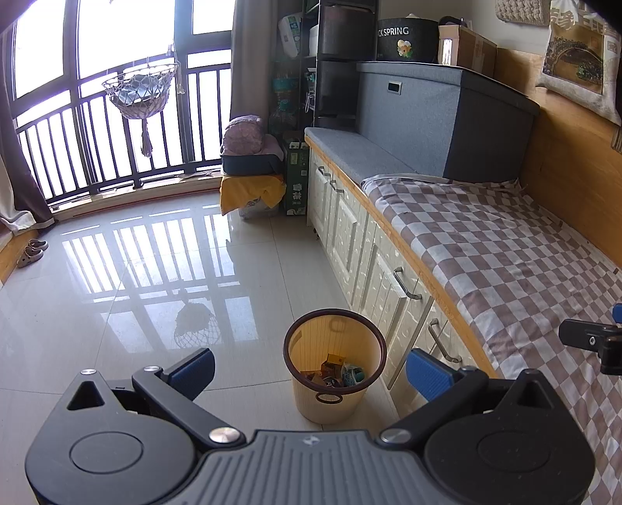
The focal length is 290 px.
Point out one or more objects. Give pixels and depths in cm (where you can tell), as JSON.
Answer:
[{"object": "white drawers", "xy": [389, 280]}, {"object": "floor", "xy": [116, 330], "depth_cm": 96.5}, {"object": "yellow bin", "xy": [334, 404], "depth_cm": 64.1}]

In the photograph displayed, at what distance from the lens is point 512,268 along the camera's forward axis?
0.459 m

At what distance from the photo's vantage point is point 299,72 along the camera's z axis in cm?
140.5

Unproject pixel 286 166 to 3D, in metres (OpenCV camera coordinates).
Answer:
(-0.129, -0.624, 1.459)

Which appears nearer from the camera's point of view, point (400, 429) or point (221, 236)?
point (400, 429)

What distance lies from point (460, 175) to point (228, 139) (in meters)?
1.111

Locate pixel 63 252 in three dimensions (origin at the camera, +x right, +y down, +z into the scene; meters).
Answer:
(-1.614, -0.199, 1.368)

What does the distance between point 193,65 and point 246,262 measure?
4.622ft

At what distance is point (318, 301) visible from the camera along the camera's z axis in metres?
1.153

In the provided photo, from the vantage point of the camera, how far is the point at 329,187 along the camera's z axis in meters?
1.113

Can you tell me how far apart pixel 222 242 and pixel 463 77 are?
4.251 ft

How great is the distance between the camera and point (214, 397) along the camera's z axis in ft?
2.663

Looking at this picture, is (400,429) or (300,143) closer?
(400,429)

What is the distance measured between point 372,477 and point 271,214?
165.8 cm

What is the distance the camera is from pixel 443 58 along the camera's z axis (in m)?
0.719

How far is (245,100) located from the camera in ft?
4.980

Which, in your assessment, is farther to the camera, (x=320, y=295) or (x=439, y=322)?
(x=320, y=295)

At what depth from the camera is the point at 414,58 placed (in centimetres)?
79.6
